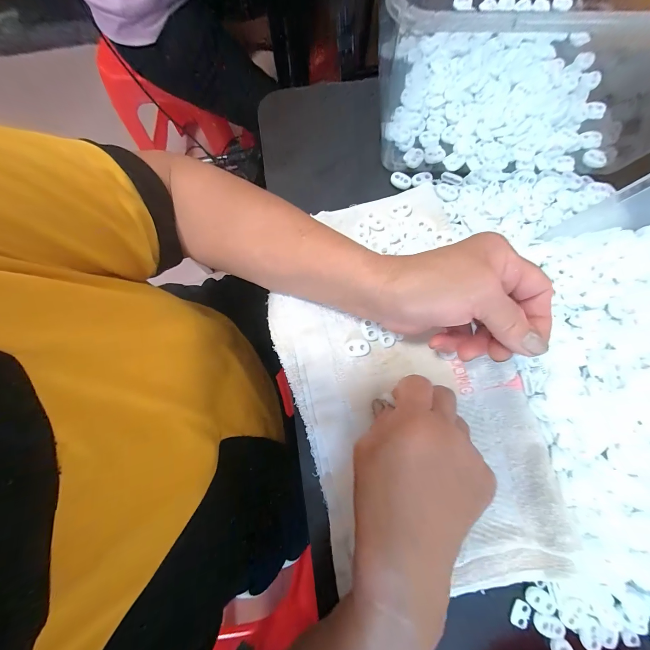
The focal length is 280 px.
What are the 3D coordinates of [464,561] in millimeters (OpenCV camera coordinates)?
(112, 190, 225)

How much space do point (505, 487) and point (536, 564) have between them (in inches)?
2.20

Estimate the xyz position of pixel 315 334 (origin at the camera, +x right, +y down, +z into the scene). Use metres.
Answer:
(-0.009, 0.009, 0.260)

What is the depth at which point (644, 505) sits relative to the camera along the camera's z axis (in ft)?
0.685

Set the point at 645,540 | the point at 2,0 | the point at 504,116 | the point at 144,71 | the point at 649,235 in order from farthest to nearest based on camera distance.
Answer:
1. the point at 2,0
2. the point at 144,71
3. the point at 504,116
4. the point at 649,235
5. the point at 645,540

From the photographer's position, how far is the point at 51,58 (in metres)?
1.181

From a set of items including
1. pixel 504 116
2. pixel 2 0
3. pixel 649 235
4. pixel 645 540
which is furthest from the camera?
pixel 2 0

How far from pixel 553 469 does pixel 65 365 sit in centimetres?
35.0

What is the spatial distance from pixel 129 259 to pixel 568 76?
500 millimetres

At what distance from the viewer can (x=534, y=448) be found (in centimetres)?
23.5

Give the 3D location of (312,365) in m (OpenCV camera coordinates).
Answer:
(-0.012, 0.037, 0.256)

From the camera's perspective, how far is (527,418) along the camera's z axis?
24.1cm

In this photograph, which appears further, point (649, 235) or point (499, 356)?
point (649, 235)

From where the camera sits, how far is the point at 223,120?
2.458 feet

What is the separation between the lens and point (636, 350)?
22.5 cm

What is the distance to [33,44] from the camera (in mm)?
1176

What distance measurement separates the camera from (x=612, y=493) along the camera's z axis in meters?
0.213

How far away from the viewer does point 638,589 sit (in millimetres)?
212

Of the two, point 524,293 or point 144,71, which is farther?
point 144,71

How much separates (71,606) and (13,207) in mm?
211

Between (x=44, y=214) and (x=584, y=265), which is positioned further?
(x=584, y=265)

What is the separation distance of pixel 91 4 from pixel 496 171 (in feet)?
2.631

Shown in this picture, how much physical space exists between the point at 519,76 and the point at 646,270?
24.5cm
